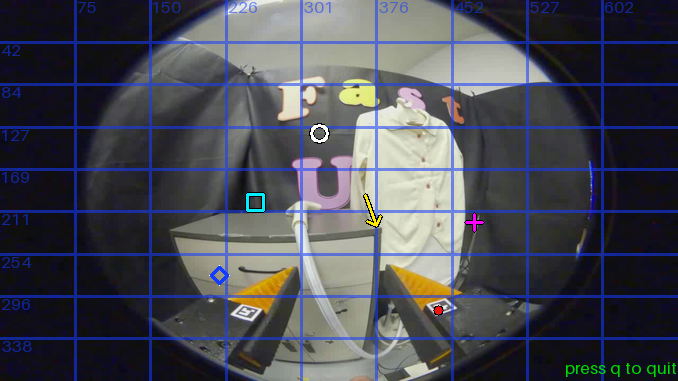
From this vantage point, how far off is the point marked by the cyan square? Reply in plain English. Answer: 740 millimeters.
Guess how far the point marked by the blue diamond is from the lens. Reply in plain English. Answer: Somewhere near 299 millimeters.
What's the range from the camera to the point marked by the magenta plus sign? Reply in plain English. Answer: 954 millimeters.
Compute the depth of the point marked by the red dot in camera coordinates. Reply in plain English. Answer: Around 60 millimeters.
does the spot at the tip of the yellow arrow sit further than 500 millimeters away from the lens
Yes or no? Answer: no
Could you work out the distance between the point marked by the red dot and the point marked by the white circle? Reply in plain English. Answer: 862 millimeters or so.
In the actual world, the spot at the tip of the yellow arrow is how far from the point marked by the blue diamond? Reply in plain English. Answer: That's roughly 409 millimeters.
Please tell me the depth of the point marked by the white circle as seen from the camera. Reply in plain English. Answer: Roughly 792 millimeters from the viewpoint.
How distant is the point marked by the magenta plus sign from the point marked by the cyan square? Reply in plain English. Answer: Somewhere around 1363 millimeters.
